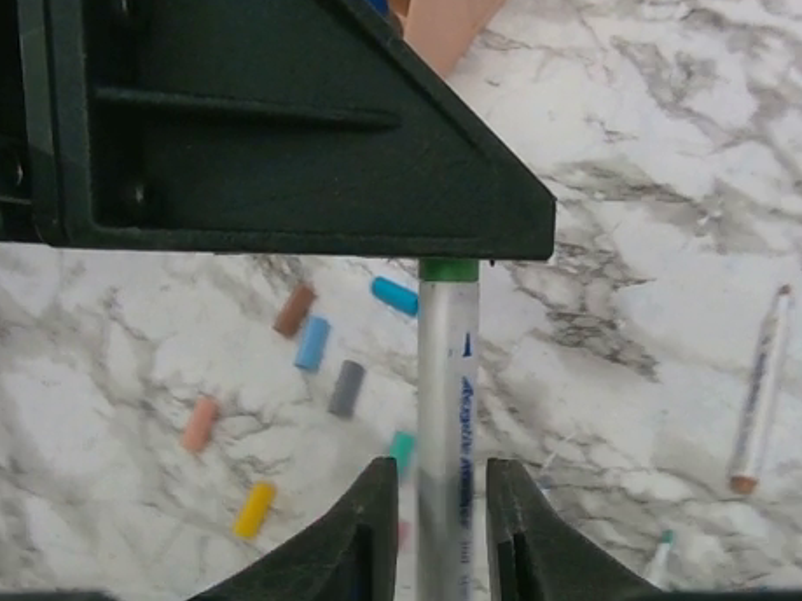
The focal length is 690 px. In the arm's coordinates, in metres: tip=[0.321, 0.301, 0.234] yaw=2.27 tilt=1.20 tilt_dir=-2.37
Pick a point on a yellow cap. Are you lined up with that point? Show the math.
Yellow cap: at (261, 495)
Going straight down, the gripper lands at: (445, 470)
Error right in the image ≈ -0.148 m
Error up in the image ≈ 0.033 m, after correcting for the viewing angle (in raw pixels, the point is below the landing spot)
Image right, in the arm's axes = (cos(yaw), sin(yaw)) = (cos(2.27), sin(2.27)) = (-0.644, 0.765)
Image up, in the arm's axes = (-sin(yaw), cos(yaw)) = (-0.765, -0.644)
Move = error right · image right + error up · image up = -0.148 · (-0.644, 0.765) + 0.033 · (-0.765, -0.644) = (0.070, -0.134) m
New position = tip + move = (0.321, 0.301) + (0.070, -0.134) = (0.391, 0.167) m
Distance to move = √(0.070² + (-0.134)²) = 0.151 m
Lined up (within 0.02 m)? 0.151 ≥ 0.02, so no
